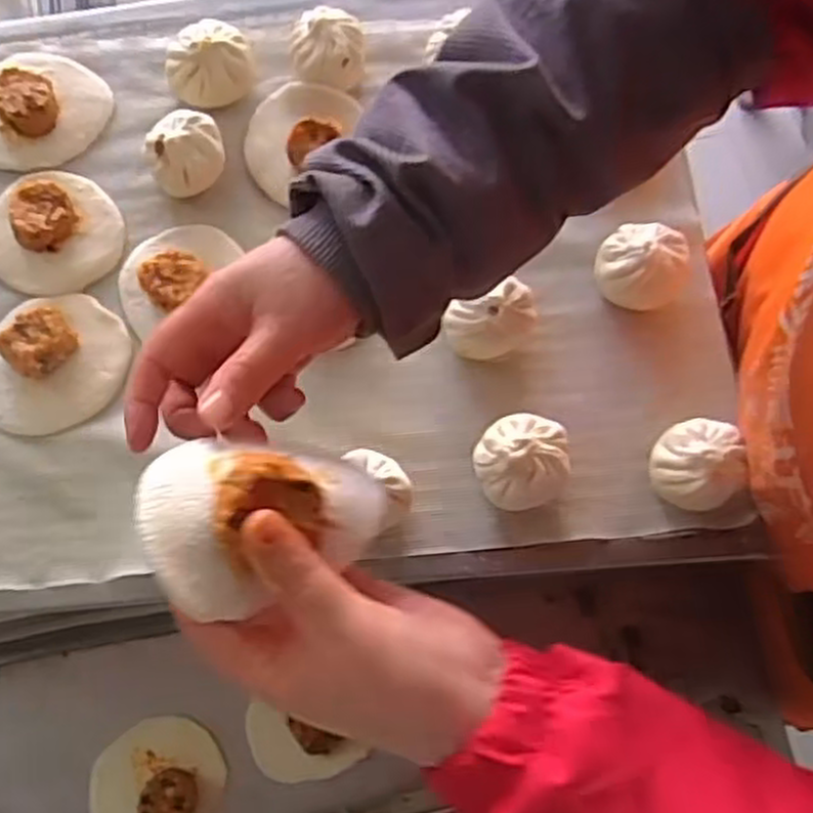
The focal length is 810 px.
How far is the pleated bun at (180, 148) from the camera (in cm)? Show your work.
Endpoints: (184, 108), (184, 200)
Actual span ≈ 6.1 cm
Span in the image = 200 - 108 = 92 px
Distance from the camera = focal length · actual span / span in the image = 810 · 6.1 / 92 = 53.7 cm
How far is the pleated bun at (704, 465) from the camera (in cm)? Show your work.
Endpoints: (647, 465), (746, 465)
Actual span ≈ 6.0 cm
Span in the image = 746 - 647 = 99 px
Distance from the camera = focal length · actual span / span in the image = 810 · 6.0 / 99 = 49.1 cm
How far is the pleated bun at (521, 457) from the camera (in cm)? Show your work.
Endpoints: (520, 412), (520, 513)
Actual span ≈ 6.1 cm
Span in the image = 513 - 412 = 101 px
Distance from the camera = focal length · actual span / span in the image = 810 · 6.1 / 101 = 48.9 cm
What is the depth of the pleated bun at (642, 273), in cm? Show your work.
Endpoints: (594, 267), (689, 267)
Actual span ≈ 6.2 cm
Span in the image = 689 - 594 = 95 px
Distance from the camera = focal length · actual span / span in the image = 810 · 6.2 / 95 = 52.9 cm
